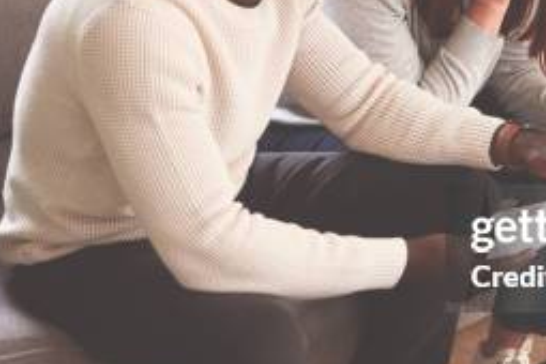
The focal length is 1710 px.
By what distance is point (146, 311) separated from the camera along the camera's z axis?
1.97m

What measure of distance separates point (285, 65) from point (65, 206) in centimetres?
32

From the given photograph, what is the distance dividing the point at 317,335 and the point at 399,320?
0.12m

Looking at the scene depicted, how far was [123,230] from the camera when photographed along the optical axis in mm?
2031

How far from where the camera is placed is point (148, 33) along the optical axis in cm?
185

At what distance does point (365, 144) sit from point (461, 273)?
0.70ft

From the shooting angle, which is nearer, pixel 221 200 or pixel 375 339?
pixel 221 200

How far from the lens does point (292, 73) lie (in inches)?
87.3

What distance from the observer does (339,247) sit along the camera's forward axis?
1974 mm

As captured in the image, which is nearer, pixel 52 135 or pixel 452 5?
pixel 52 135

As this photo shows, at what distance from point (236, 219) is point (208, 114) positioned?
165mm

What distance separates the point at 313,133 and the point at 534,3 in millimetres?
382

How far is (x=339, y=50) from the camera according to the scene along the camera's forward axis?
87.1 inches

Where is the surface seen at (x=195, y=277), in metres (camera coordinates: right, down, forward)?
(-0.09, 0.11, 1.91)

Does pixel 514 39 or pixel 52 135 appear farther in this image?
pixel 514 39

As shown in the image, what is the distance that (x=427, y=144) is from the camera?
2221mm

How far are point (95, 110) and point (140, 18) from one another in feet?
0.36

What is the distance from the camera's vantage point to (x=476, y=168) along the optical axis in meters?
2.25

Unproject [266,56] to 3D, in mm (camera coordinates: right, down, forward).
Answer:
(-8, -151, 2069)

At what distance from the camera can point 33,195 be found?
2010mm

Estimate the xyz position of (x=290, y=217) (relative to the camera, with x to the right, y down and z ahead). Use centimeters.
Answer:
(2, 5, 226)
